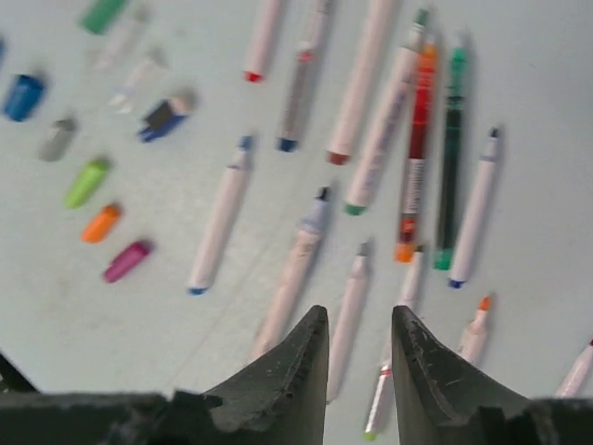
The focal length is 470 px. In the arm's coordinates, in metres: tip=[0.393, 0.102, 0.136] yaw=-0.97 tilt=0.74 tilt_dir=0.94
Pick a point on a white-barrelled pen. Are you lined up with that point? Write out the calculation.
White-barrelled pen: pixel (358, 277)
Where the gripper would land, going straight down: (425, 250)
Error right in the picture ≈ -0.039 m
Error up in the picture ≈ -0.017 m
Picture right, in the arm's axes = (cos(yaw), sin(yaw)) = (cos(-0.97), sin(-0.97)) = (0.565, -0.825)
Picture up, in the arm's axes = (-sin(yaw), cos(yaw)) = (0.825, 0.565)
Move = error right · picture right + error up · picture up = -0.039 · (0.565, -0.825) + (-0.017) · (0.825, 0.565) = (-0.036, 0.023) m
Target = tip + move = (0.393, 0.102) + (-0.036, 0.023) = (0.357, 0.125) m
Length of the move = √((-0.036)² + 0.023²) = 0.043 m
Lined up (within 0.02 m)? 0.043 ≥ 0.02, so no
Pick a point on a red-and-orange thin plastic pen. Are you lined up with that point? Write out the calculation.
Red-and-orange thin plastic pen: pixel (415, 164)
Where the gripper would land, going straight down: (425, 250)
Error right in the picture ≈ -0.004 m
Error up in the picture ≈ 0.049 m
Picture right, in the arm's axes = (cos(yaw), sin(yaw)) = (cos(-0.97), sin(-0.97)) = (0.565, -0.825)
Picture up, in the arm's axes = (-sin(yaw), cos(yaw)) = (0.825, 0.565)
Move = error right · picture right + error up · picture up = -0.004 · (0.565, -0.825) + 0.049 · (0.825, 0.565) = (0.038, 0.031) m
Target = tip + move = (0.393, 0.102) + (0.038, 0.031) = (0.431, 0.133) m
Length of the move = √(0.038² + 0.031²) = 0.049 m
Lined up (within 0.02 m)? 0.049 ≥ 0.02, so no
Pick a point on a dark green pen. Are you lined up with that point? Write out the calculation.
Dark green pen: pixel (456, 64)
Where the gripper would land, going straight down: (425, 250)
Error right in the picture ≈ 0.015 m
Error up in the picture ≈ 0.099 m
Picture right, in the arm's axes = (cos(yaw), sin(yaw)) = (cos(-0.97), sin(-0.97)) = (0.565, -0.825)
Picture up, in the arm's axes = (-sin(yaw), cos(yaw)) = (0.825, 0.565)
Move = error right · picture right + error up · picture up = 0.015 · (0.565, -0.825) + 0.099 · (0.825, 0.565) = (0.090, 0.044) m
Target = tip + move = (0.393, 0.102) + (0.090, 0.044) = (0.483, 0.146) m
Length of the move = √(0.090² + 0.044²) = 0.100 m
Lined up (within 0.02 m)? 0.100 ≥ 0.02, so no
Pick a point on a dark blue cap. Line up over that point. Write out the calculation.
Dark blue cap: pixel (23, 97)
Where the gripper would land, going straight down: (425, 250)
Error right in the picture ≈ -0.274 m
Error up in the picture ≈ 0.098 m
Picture right, in the arm's axes = (cos(yaw), sin(yaw)) = (cos(-0.97), sin(-0.97)) = (0.565, -0.825)
Picture up, in the arm's axes = (-sin(yaw), cos(yaw)) = (0.825, 0.565)
Move = error right · picture right + error up · picture up = -0.274 · (0.565, -0.825) + 0.098 · (0.825, 0.565) = (-0.074, 0.281) m
Target = tip + move = (0.393, 0.102) + (-0.074, 0.281) = (0.319, 0.383) m
Length of the move = √((-0.074)² + 0.281²) = 0.291 m
Lined up already (within 0.02 m)? 0.291 ≥ 0.02, so no
